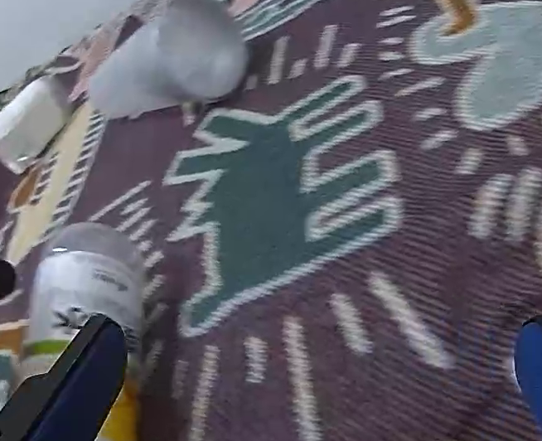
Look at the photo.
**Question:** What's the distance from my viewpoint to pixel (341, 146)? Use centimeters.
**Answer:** I'd estimate 27.6 cm.

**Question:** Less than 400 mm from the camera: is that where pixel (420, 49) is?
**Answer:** Yes

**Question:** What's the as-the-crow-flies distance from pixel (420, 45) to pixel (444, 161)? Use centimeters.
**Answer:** Somewhere around 10.1 cm.

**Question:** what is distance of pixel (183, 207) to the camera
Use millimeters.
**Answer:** 326 mm or so.

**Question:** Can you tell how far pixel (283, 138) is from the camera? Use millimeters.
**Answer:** It's roughly 310 mm from the lens.

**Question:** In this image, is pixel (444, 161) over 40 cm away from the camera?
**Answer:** No

